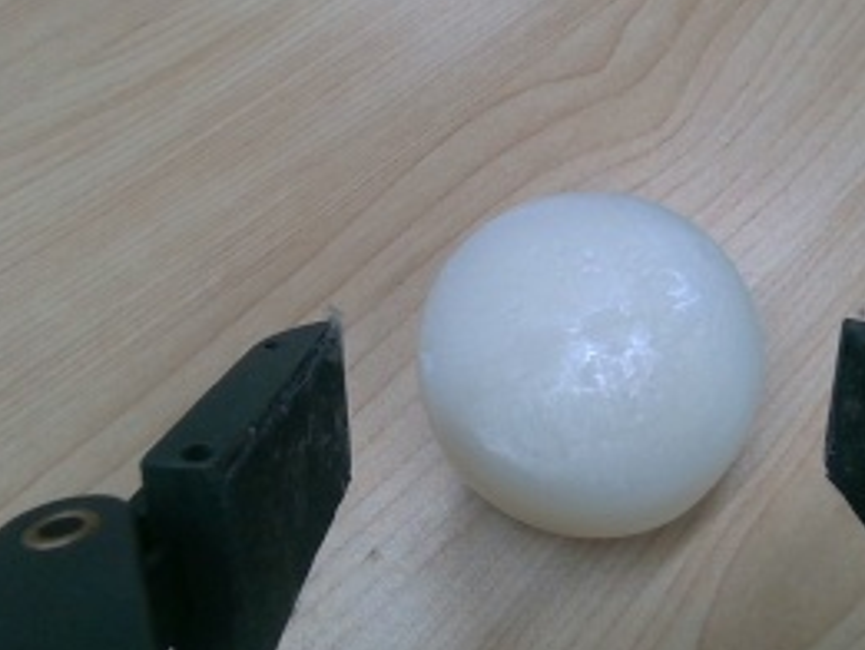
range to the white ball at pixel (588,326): 13.0 centimetres
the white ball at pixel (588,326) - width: 6.1 centimetres
